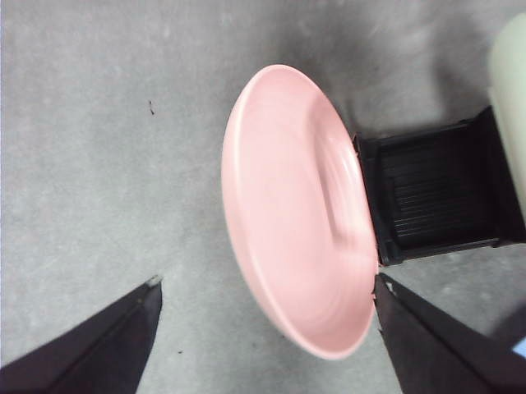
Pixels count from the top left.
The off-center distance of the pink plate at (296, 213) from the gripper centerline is 1.9cm right.
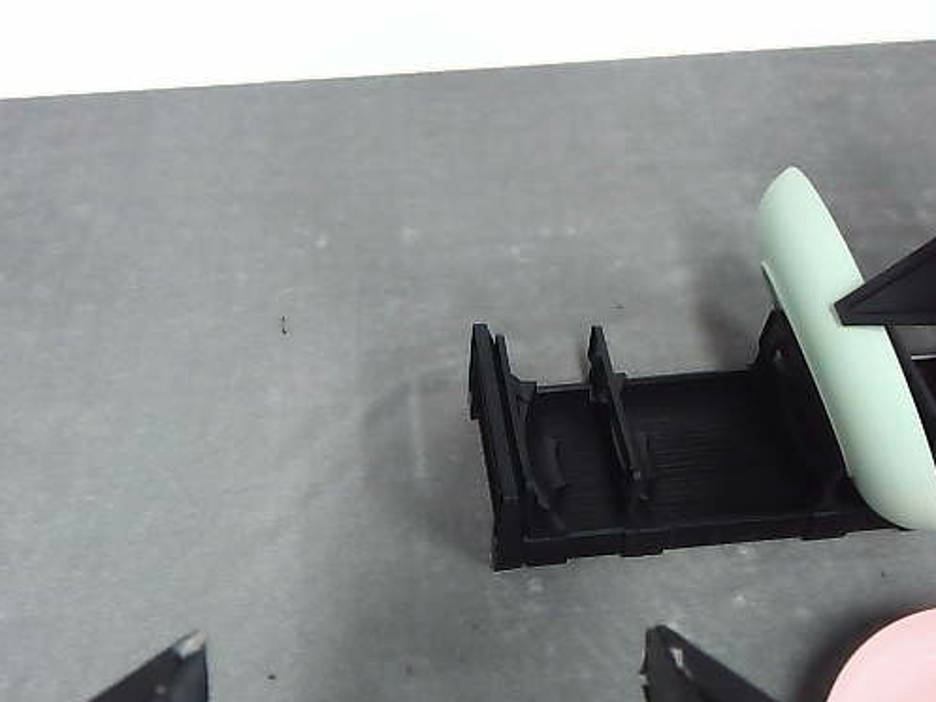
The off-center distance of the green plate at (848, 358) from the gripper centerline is 17.7cm right.
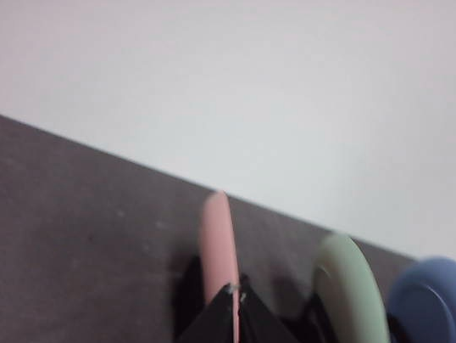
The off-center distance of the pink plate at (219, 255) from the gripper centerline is 1.6cm left.
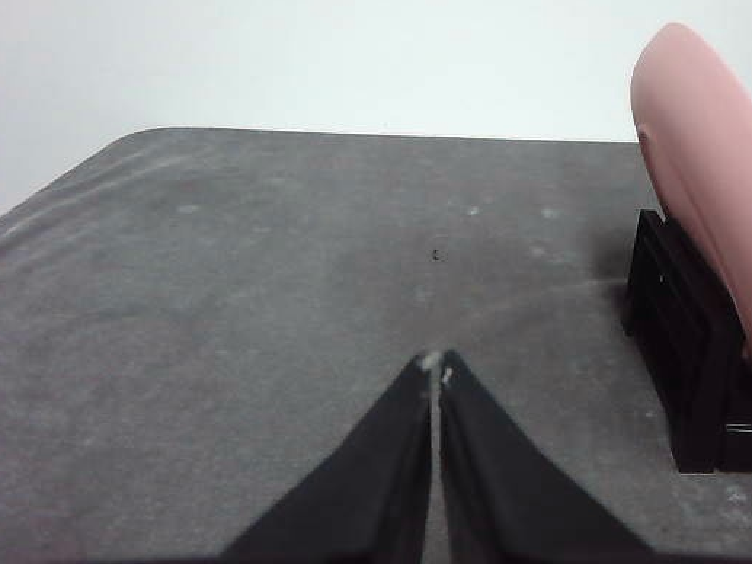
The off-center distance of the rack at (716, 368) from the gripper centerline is 11.8cm right.
